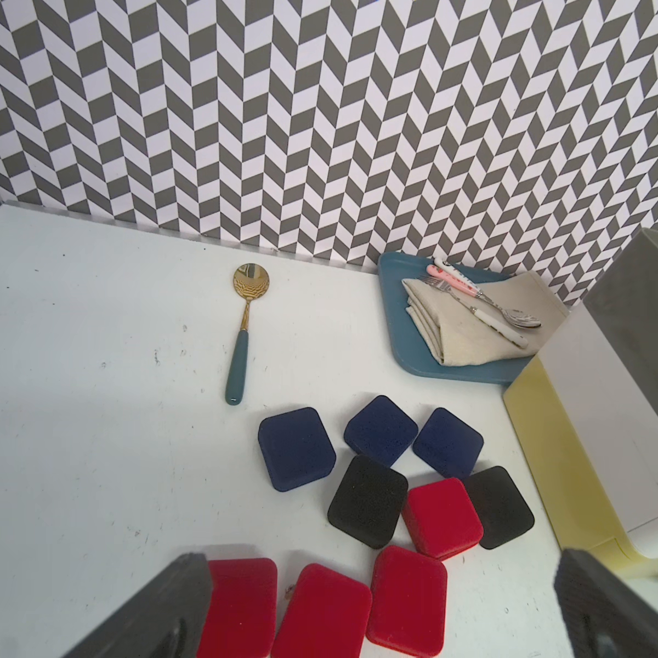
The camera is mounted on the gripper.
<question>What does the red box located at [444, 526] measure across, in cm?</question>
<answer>Probably around 6.2 cm.</answer>
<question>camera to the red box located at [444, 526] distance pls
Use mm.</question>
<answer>313 mm, roughly.</answer>
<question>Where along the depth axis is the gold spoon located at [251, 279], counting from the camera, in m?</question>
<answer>The depth is 0.458 m.</answer>
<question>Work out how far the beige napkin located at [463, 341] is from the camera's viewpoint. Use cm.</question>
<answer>45.0 cm from the camera.</answer>
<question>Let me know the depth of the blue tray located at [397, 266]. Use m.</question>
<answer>About 0.537 m from the camera.</answer>
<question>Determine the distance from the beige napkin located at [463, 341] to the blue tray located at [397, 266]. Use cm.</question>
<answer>About 15.4 cm, straight-line.</answer>
